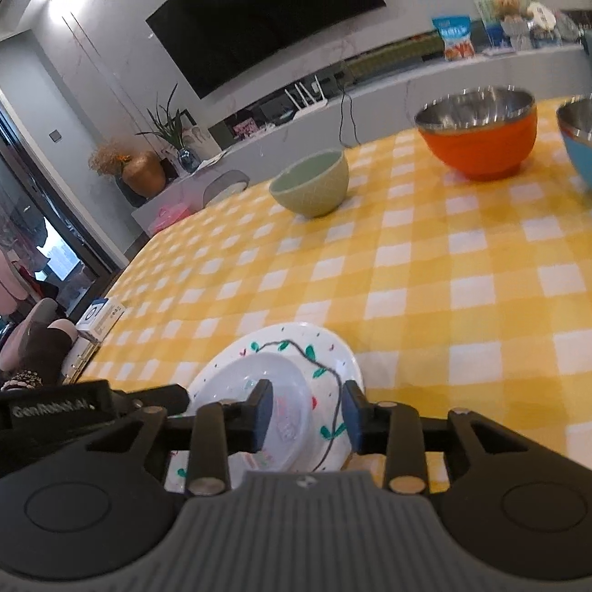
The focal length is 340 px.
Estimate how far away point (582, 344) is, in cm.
13.8
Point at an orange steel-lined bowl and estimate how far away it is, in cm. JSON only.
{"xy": [481, 132], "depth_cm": 22.1}
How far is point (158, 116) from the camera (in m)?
1.835
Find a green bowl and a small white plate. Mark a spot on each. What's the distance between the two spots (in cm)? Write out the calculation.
Green bowl: at (312, 188), depth ≈ 33.2 cm
Small white plate: at (324, 346), depth ≈ 20.7 cm
Gap in the image plane ≈ 14.4 cm
Depth gap = 33.2 − 20.7 = 12.5 cm
Straight-line distance = √(gap in the image plane² + depth gap²) = √(14.4² + 12.5²) = 19.1 cm
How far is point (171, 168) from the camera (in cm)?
217.4
